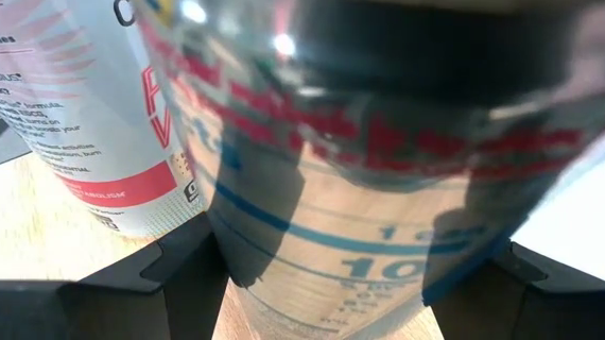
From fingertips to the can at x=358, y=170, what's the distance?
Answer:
2.4 inches
